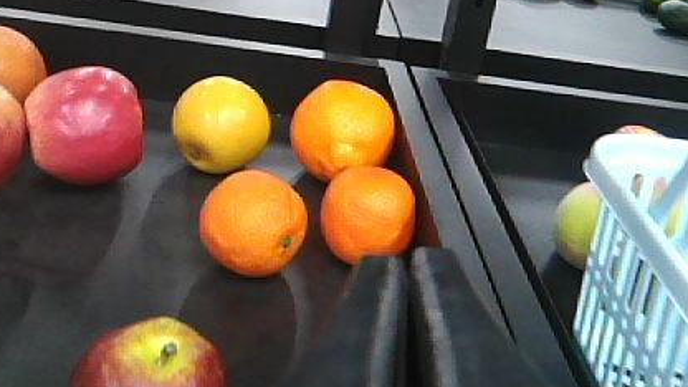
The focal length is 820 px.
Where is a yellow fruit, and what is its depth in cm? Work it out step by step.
Location: (220, 119)
Edge pixels: (186, 158), (254, 90)
Size in the image = √((254 - 186)² + (158 - 90)²) = 96 px
Real size ≈ 8.1 cm
Distance from the camera = focal length · real size / size in the image = 820 · 8.1 / 96 = 69.2 cm
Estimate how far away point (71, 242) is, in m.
0.595
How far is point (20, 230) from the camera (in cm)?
59.7
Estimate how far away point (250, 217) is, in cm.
56.4
